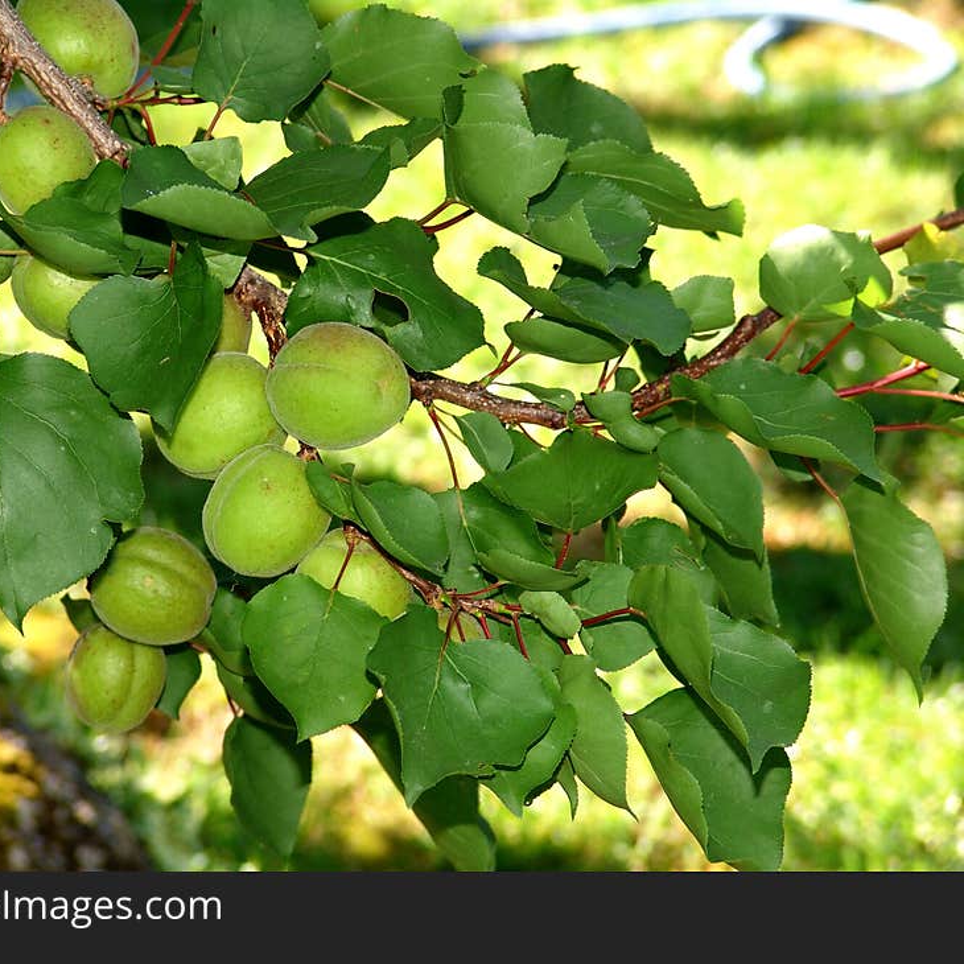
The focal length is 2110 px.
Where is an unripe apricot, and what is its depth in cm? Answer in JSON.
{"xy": [337, 386], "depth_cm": 53.8}
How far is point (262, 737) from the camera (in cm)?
66.2
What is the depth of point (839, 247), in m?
0.605
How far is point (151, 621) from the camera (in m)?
0.589
